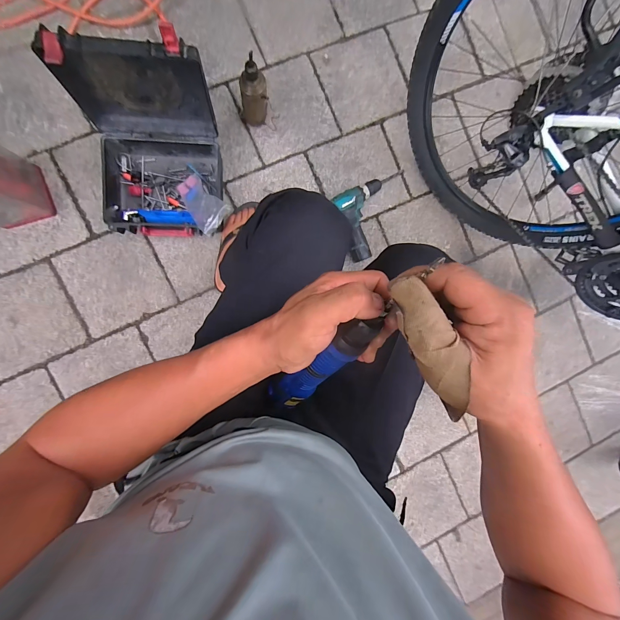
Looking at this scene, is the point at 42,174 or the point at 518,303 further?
the point at 42,174

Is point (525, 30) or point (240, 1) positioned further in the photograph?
point (525, 30)

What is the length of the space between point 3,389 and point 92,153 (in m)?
0.66

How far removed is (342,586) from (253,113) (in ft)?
3.01

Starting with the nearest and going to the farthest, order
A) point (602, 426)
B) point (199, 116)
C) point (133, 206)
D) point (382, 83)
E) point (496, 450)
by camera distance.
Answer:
1. point (496, 450)
2. point (199, 116)
3. point (133, 206)
4. point (382, 83)
5. point (602, 426)

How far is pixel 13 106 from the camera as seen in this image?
74.9 cm

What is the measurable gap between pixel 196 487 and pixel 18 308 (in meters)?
0.87

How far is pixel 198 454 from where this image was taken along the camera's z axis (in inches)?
11.59

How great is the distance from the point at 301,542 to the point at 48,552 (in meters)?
0.16

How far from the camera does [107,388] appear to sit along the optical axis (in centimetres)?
27.1

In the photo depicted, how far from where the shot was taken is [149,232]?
762 millimetres

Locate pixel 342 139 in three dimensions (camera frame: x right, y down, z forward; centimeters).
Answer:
(9.4, -50.0, 87.8)

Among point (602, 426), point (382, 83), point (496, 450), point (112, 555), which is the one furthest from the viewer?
point (602, 426)

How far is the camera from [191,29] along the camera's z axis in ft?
2.65

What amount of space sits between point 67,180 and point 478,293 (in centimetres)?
99.9

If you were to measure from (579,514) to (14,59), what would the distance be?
1.34 m

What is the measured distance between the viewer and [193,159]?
0.81 meters

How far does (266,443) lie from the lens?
31.2 centimetres

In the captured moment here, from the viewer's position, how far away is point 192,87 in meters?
0.62

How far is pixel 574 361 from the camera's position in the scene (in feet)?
3.27

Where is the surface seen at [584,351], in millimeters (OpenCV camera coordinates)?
(917, 138, 1000)

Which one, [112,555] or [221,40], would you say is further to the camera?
[221,40]

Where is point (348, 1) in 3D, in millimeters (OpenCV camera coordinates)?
(110, -873, 847)
